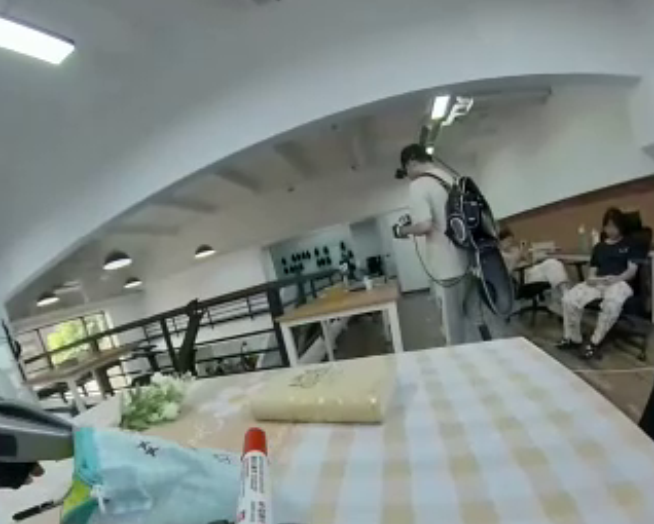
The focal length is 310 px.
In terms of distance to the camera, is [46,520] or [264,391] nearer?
[46,520]

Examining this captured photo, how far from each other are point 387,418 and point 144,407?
0.488 meters

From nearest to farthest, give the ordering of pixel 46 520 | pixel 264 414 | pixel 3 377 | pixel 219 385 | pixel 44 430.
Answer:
pixel 44 430 < pixel 46 520 < pixel 264 414 < pixel 219 385 < pixel 3 377

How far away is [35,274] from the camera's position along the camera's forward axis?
332.5 cm

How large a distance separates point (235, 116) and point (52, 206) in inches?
104.18

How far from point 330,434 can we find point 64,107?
447.0cm

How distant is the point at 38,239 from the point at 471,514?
5.049 metres

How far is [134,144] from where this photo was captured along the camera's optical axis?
296.0 cm

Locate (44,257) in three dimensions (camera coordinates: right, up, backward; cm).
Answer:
(-372.7, 35.6, -325.5)

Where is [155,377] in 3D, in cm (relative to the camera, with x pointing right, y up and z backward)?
(-39.0, -24.7, -60.1)

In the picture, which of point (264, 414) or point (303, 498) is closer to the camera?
point (303, 498)

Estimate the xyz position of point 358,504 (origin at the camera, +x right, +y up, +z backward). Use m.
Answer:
(0.041, -0.218, -0.234)

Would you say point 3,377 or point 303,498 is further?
point 3,377

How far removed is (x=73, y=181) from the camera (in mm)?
3091

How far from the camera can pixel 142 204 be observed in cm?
306.5

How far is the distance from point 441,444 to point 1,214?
585.9 centimetres

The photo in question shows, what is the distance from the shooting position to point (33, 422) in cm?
17.1

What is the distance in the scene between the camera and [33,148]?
10.123 feet

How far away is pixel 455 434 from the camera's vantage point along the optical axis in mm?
334

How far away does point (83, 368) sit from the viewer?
2118 millimetres

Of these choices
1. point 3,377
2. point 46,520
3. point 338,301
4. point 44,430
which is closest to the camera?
point 44,430

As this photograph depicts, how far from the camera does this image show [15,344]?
129.74 inches

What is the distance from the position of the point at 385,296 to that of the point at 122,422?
5.933ft
